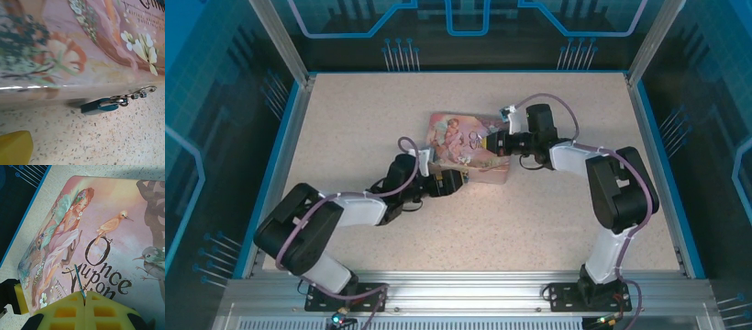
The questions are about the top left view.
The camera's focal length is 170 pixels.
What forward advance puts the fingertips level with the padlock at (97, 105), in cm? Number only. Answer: 4.7
